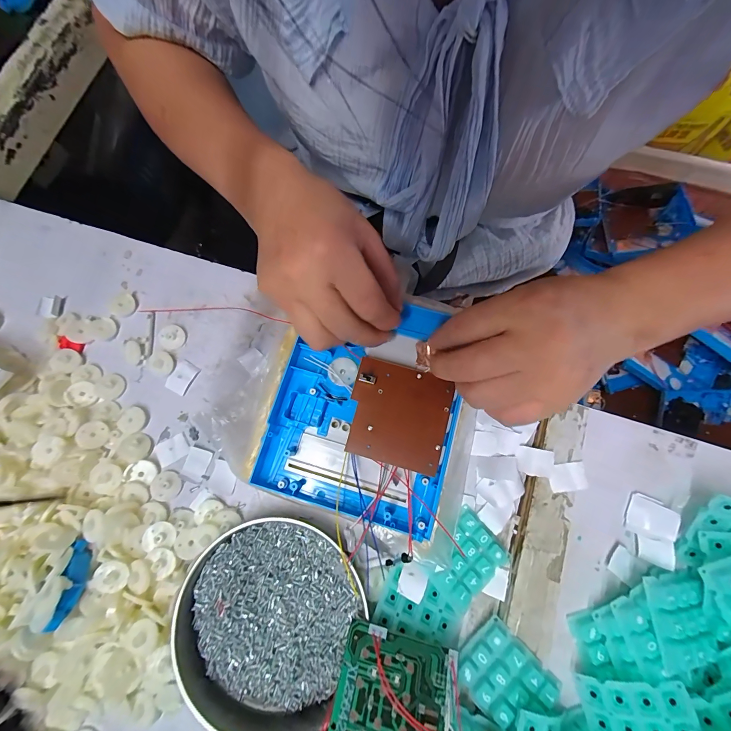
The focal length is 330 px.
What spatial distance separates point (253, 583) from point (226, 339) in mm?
203

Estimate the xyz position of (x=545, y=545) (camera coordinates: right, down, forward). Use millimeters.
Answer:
(134, 134, 243)

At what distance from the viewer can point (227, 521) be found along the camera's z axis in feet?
0.86

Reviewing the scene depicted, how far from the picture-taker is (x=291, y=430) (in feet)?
0.81

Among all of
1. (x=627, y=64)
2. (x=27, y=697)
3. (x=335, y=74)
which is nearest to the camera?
(x=627, y=64)

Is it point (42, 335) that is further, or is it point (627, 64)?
point (42, 335)

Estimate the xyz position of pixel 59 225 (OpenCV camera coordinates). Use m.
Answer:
(-0.323, -0.148, 0.344)

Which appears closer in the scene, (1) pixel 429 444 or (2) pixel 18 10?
(1) pixel 429 444

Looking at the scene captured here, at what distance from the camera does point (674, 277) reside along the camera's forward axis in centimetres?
19.3

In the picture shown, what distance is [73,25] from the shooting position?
1.297 feet

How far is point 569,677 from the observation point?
0.728ft

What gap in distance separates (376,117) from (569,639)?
14.81 inches

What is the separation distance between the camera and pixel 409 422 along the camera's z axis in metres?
0.24

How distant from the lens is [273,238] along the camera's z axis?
20.3cm

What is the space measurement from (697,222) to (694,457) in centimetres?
56.5

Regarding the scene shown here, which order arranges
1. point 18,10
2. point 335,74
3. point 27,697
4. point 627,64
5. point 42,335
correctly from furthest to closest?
point 18,10 > point 42,335 > point 27,697 > point 335,74 > point 627,64

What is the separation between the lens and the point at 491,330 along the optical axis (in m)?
0.19

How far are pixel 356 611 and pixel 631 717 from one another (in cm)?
17.7

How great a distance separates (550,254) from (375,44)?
26.4cm

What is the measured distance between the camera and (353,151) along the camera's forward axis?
0.23 meters

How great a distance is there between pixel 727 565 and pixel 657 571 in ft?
0.13

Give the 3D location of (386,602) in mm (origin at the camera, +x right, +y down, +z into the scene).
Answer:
(15, 173, 237)
